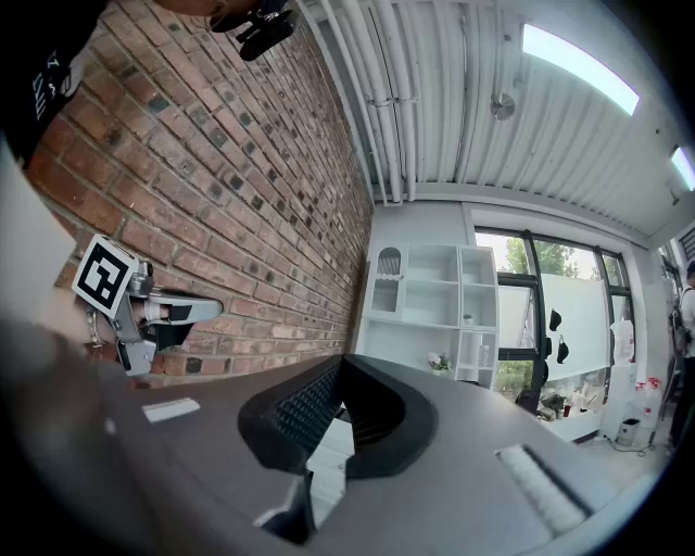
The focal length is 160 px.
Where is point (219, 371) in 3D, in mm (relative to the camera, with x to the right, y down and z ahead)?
(-339, 261, 338)

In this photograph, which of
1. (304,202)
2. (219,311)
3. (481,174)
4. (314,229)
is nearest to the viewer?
(219,311)

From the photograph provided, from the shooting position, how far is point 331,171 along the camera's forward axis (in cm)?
83.1

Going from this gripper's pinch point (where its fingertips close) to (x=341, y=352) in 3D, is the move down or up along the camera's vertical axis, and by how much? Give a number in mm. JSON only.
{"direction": "down", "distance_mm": 557}

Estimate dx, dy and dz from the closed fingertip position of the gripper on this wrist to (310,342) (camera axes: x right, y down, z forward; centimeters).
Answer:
(-17.5, 28.7, 67.5)

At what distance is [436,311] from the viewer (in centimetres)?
127.2

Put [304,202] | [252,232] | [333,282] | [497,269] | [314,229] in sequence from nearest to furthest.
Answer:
[252,232], [304,202], [314,229], [333,282], [497,269]

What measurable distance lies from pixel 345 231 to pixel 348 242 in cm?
8.6

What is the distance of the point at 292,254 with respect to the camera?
2.003 ft

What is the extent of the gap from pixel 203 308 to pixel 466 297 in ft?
5.215

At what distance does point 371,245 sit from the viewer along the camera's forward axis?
1.776 meters

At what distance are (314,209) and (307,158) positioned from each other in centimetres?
23.1

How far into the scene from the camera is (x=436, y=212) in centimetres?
169.6

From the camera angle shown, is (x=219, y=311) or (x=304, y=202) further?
(x=304, y=202)

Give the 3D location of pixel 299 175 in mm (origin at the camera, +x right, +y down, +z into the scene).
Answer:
(-188, -400, 585)

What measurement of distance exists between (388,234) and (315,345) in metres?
1.421

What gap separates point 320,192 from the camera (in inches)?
29.71

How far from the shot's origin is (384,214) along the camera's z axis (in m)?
1.892

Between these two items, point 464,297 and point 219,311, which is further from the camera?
point 464,297

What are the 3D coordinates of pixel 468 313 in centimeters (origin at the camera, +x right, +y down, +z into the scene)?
(101.2, 31.6, 115.6)

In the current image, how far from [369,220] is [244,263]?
1.515 meters

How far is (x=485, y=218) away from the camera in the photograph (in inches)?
62.28

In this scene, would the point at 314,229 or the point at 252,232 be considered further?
the point at 314,229

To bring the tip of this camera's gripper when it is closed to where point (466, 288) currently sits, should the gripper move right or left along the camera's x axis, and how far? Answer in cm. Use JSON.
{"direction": "right", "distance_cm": 91.2}

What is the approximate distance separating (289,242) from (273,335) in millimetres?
342

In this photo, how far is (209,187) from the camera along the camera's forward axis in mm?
287

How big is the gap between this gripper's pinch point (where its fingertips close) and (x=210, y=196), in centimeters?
43.2
